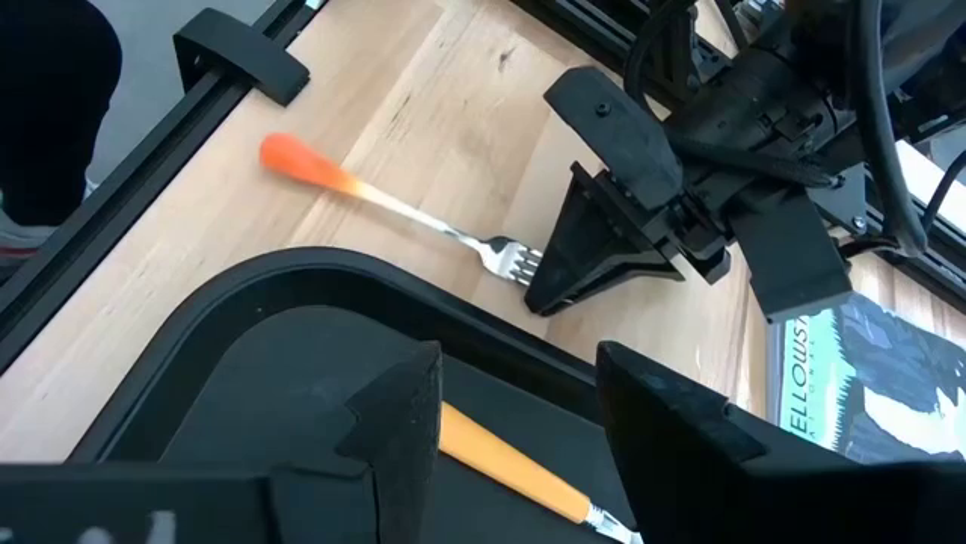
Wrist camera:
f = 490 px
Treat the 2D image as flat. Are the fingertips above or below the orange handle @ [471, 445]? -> above
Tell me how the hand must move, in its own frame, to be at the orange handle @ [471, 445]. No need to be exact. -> left by 1 inch, down by 4 inches, forward by 3 inches
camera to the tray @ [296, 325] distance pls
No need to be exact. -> 8 inches
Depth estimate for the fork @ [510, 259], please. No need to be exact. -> 11 inches
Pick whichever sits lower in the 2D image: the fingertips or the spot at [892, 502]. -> the spot at [892, 502]
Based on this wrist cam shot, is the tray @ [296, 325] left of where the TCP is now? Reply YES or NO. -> YES
